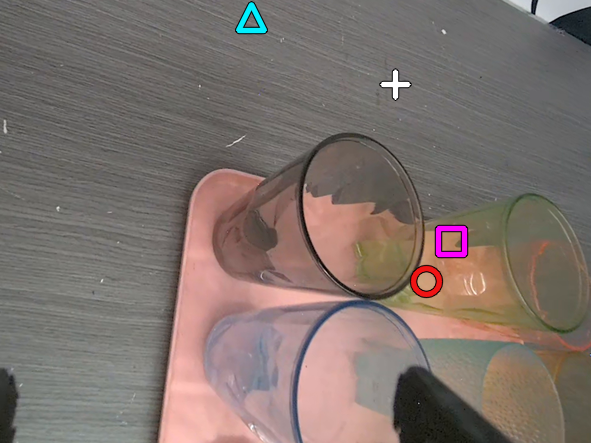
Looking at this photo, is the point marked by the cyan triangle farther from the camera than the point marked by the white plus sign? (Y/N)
N
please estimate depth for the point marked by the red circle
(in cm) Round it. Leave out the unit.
35
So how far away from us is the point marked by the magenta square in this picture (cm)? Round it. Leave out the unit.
33
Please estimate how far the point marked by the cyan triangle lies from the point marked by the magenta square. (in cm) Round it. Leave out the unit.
26
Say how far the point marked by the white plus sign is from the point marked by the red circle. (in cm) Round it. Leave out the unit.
24
